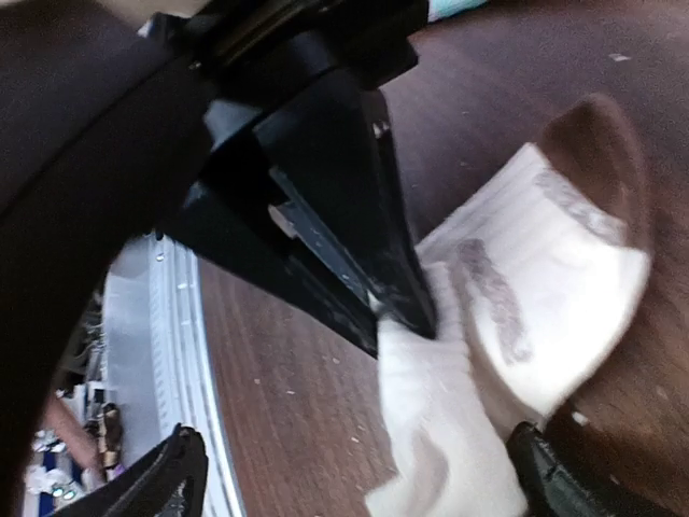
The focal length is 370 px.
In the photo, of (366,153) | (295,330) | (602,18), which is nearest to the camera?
(366,153)

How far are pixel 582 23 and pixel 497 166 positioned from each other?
6.8 cm

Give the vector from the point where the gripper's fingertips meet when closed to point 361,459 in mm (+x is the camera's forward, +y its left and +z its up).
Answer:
(40, -3, -28)

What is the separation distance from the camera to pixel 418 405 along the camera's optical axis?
0.089 m

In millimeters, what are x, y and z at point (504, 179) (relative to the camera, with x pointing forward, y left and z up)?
(113, -52, 26)

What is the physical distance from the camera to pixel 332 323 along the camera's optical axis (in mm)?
100

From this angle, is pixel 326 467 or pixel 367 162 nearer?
pixel 367 162

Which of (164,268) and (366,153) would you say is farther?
(164,268)

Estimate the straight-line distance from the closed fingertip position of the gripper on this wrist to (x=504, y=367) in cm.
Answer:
4.8

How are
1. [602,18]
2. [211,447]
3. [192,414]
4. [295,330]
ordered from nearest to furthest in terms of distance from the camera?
1. [602,18]
2. [295,330]
3. [211,447]
4. [192,414]

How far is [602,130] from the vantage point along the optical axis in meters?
0.091

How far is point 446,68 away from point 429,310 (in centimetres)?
10.7

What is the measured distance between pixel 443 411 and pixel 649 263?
0.070 meters

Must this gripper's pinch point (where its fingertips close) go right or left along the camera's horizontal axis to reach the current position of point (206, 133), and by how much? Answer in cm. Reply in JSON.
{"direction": "left", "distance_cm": 2.8}

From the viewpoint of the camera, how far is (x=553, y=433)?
0.085 meters

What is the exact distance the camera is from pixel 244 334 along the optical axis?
215 mm

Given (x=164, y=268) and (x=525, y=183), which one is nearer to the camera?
(x=525, y=183)

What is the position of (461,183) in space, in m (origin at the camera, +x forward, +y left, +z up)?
(0.127, -0.040, 0.026)

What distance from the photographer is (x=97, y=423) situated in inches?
22.17

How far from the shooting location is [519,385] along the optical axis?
91 mm

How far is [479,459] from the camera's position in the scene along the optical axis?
0.075m

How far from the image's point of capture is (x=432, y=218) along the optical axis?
134 millimetres

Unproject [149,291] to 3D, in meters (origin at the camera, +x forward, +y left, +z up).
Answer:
(0.400, 0.246, -0.043)

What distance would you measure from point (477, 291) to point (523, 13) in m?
0.116

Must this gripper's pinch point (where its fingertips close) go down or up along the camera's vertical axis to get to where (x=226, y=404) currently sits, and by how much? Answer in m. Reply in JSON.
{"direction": "down", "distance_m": 0.043}

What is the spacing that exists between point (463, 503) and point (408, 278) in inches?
2.25
